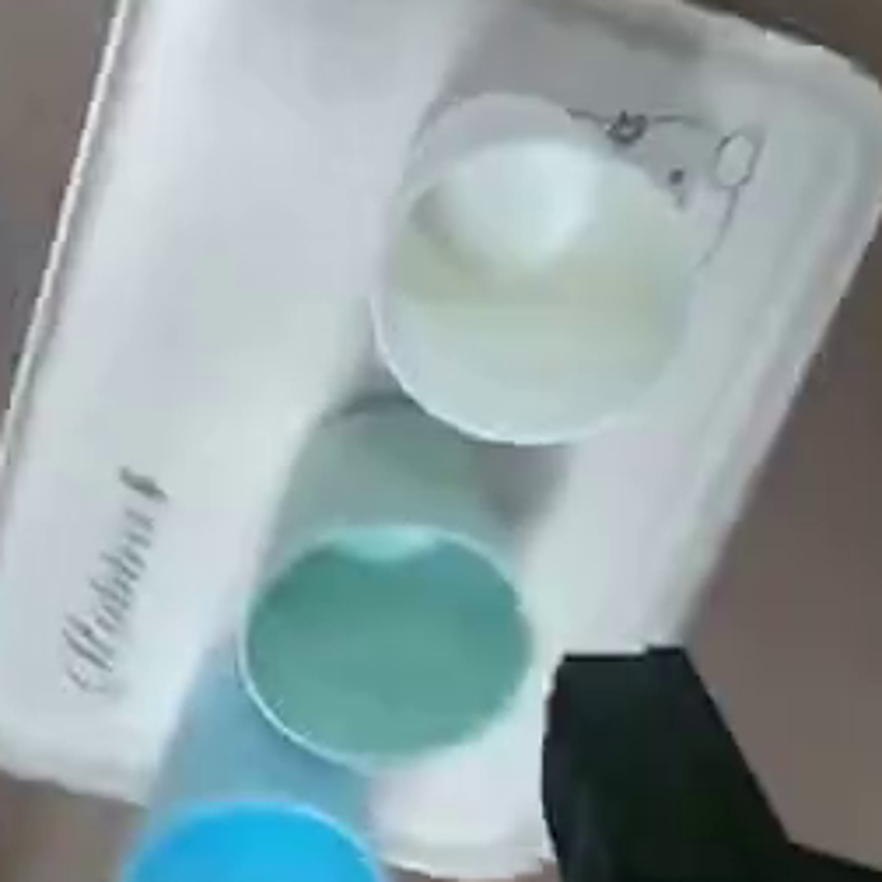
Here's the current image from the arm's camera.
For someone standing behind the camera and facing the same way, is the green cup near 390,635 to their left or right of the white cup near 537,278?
Left.
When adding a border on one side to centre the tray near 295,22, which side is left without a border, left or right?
Right.
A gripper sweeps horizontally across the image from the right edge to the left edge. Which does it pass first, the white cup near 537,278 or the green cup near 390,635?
The white cup.
